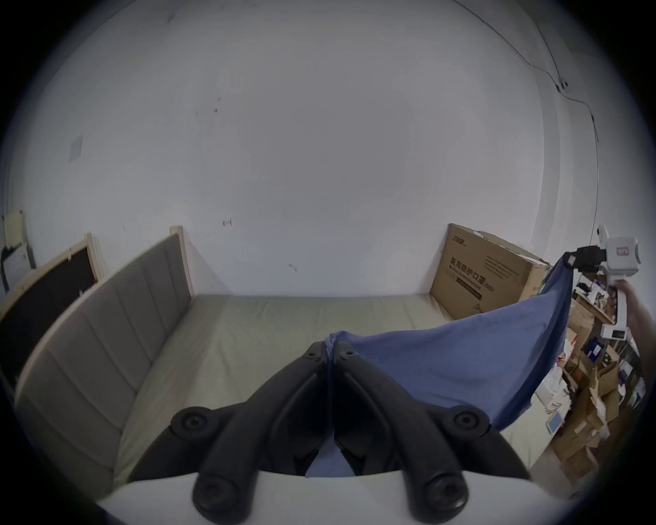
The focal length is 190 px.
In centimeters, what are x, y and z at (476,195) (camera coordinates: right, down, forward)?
(96.7, -44.3, 98.0)

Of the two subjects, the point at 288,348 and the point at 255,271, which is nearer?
the point at 288,348

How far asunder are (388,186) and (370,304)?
0.64m

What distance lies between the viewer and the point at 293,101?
26.06 inches

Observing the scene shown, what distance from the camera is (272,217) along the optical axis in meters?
0.87

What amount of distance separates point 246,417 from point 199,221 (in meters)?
1.01

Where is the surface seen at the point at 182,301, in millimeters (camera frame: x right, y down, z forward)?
(-729, 189, 781)

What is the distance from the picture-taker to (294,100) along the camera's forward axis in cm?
66.0

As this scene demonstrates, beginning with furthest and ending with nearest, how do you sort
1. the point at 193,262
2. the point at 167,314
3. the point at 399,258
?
1. the point at 399,258
2. the point at 193,262
3. the point at 167,314

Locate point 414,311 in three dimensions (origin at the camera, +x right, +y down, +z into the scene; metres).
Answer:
(0.494, 0.272, 1.019)

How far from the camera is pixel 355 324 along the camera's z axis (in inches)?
34.55

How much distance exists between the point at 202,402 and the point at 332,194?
3.188ft

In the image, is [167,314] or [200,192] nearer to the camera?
[167,314]

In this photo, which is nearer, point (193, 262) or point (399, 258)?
point (193, 262)

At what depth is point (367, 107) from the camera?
0.71m

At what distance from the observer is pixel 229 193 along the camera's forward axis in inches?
31.12

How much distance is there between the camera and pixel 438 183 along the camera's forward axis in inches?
36.25

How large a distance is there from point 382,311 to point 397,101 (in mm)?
1108

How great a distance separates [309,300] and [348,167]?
700 mm

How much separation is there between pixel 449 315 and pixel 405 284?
340 millimetres

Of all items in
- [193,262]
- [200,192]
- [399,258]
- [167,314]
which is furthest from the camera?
[399,258]

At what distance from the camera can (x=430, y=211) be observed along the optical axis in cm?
98.5

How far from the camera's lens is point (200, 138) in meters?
0.65
